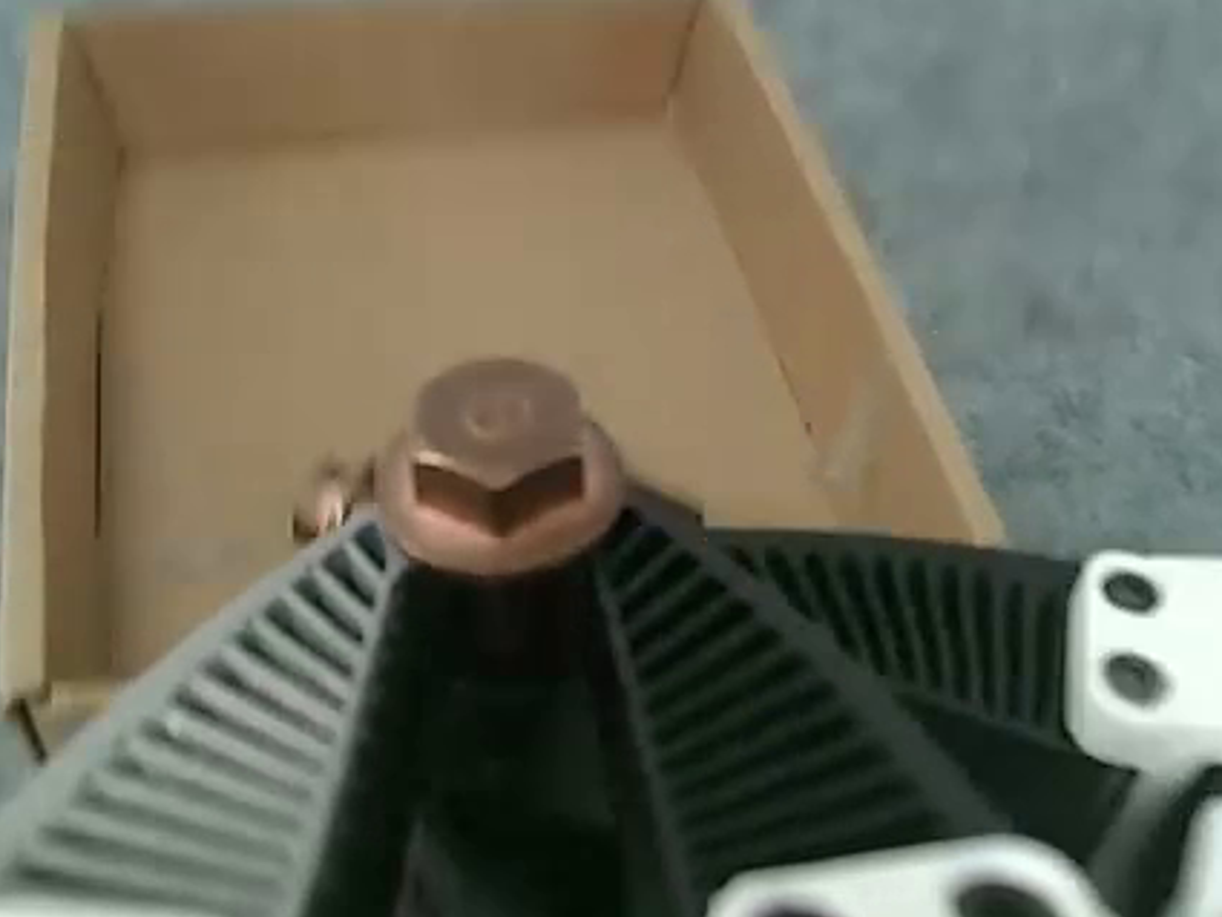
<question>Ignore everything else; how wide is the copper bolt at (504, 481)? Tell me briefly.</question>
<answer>Roughly 0.021 m.</answer>
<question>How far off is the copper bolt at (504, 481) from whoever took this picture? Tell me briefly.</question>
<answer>Depth: 0.113 m.</answer>
